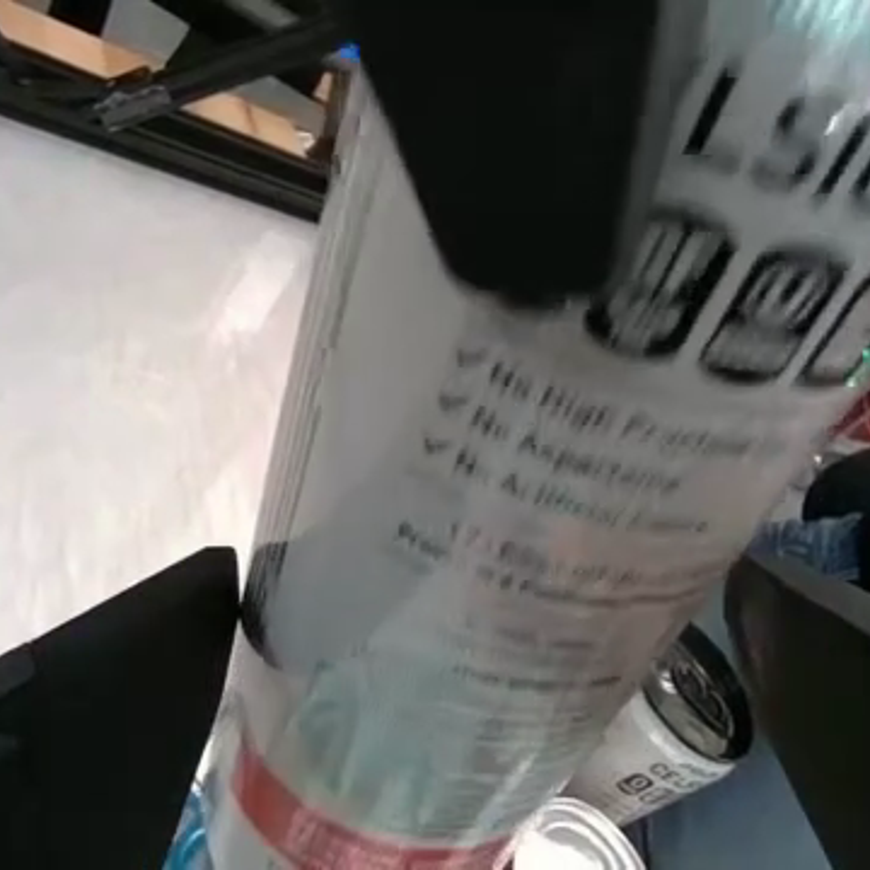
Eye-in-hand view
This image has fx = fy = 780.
<question>How far vertically does the can seen at (x=680, y=733) sit from the gripper's forward line, in the gripper's own frame? I need it in mm. Reply in plain English.</question>
<answer>I'd say 117 mm down.</answer>
<question>Camera-to-can seen at (x=680, y=733) range? I need it in mm. Reply in plain English.</question>
<answer>Somewhere near 249 mm.</answer>
<question>how far left-right is the can seen at (x=680, y=733) relative to the hand
I need it in mm. Reply in plain English.</question>
<answer>Just about 77 mm to the right.</answer>
